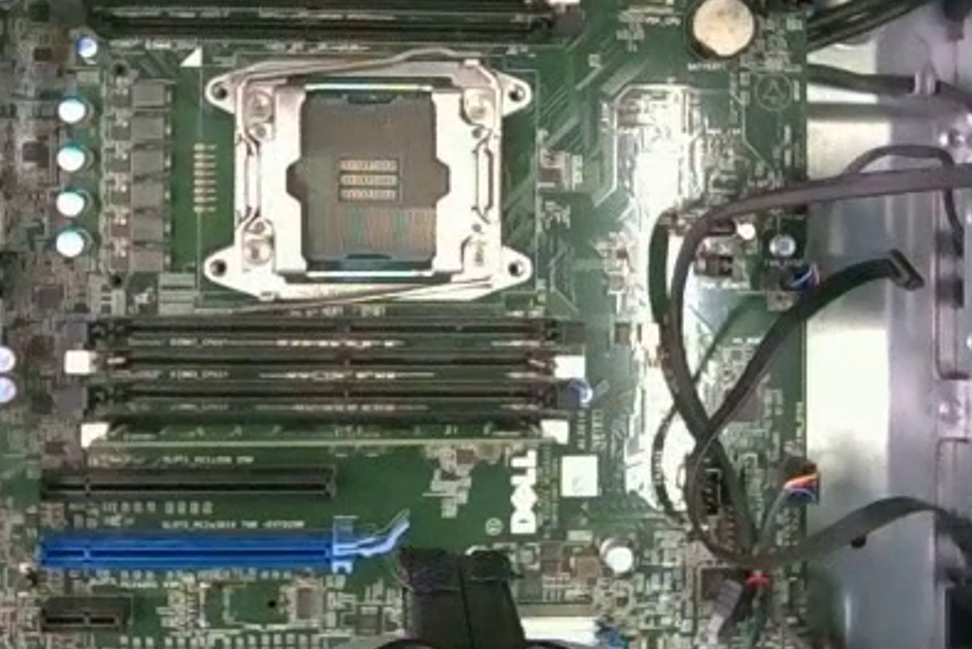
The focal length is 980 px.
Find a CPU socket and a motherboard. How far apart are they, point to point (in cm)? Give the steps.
CPU socket: pixel (371, 193), depth ≈ 30.9 cm
Motherboard: pixel (277, 188), depth ≈ 30.5 cm
Difference across the image ≈ 2.9 cm
Depth difference = 30.9 − 30.5 = 0.4 cm
Distance = √(difference across the image² + depth difference²) = √(2.9² + 0.4²) = 2.9 cm
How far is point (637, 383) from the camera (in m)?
0.31
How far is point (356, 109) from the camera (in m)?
0.31
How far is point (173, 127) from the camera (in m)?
0.31
